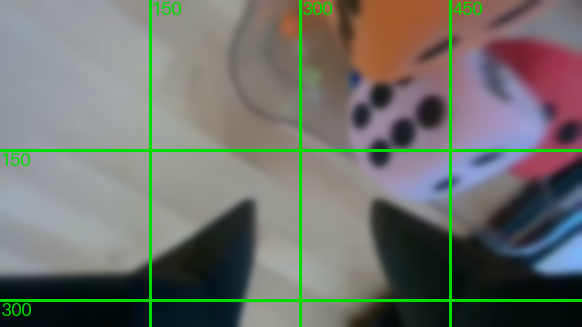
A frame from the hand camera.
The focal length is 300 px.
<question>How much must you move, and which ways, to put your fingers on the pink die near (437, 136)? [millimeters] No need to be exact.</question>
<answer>63 mm to the right, 17 mm up, 45 mm forward</answer>
